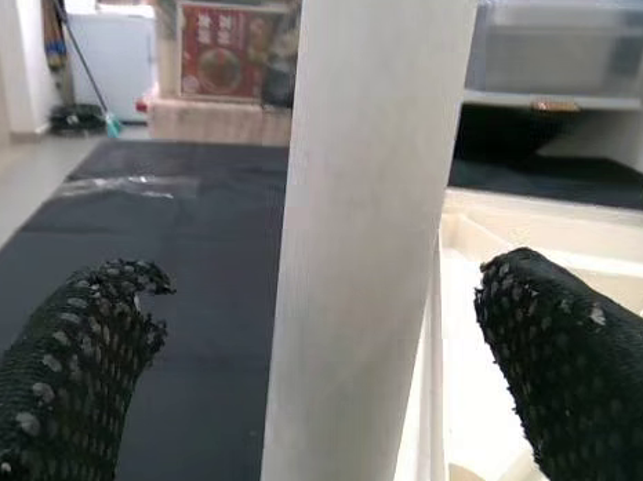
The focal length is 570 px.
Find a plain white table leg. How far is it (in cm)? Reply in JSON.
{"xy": [355, 236], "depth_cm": 11.1}
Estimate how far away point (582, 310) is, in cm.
7.7
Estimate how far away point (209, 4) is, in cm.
112.8
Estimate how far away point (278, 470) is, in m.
0.140
